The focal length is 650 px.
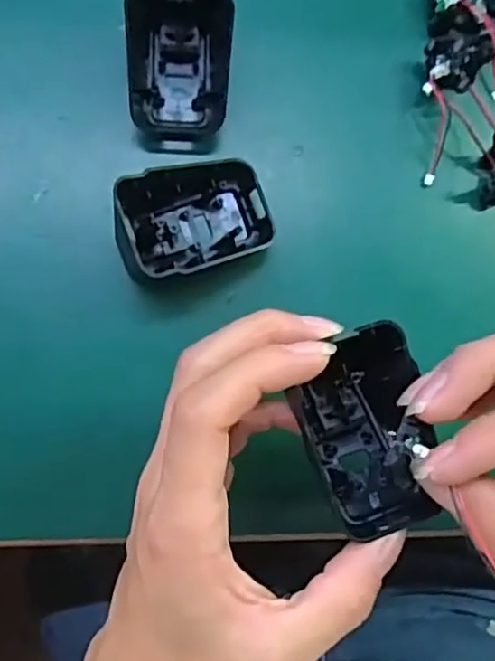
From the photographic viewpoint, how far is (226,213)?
306mm

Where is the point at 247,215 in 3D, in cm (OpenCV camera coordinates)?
(0.0, -5.3, 30.4)

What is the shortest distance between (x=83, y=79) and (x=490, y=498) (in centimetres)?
25.2

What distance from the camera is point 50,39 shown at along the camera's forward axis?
0.309 m

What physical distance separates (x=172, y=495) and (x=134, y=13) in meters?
0.205

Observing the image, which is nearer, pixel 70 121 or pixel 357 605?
pixel 357 605

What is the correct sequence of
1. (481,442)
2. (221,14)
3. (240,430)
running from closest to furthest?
(481,442), (240,430), (221,14)

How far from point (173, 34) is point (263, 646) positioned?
0.848 ft

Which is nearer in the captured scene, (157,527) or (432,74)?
(157,527)

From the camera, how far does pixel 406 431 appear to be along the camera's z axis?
20.8cm

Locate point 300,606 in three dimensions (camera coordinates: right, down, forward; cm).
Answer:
(1.7, 9.0, 20.9)

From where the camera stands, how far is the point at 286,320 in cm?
22.2

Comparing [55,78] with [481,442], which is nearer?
[481,442]

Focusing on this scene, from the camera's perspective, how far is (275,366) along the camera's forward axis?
19.5cm

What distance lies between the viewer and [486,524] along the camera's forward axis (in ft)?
0.657

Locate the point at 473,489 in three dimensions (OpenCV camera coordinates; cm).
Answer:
(7.0, 5.0, 20.2)

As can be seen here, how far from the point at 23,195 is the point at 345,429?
18.0cm

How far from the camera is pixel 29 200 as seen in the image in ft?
0.977

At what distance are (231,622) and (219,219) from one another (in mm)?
178

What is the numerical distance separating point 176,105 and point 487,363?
0.630 feet

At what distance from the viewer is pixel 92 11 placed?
1.037ft

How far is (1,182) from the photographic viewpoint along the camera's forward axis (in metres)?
0.296

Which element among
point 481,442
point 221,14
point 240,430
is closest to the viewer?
point 481,442
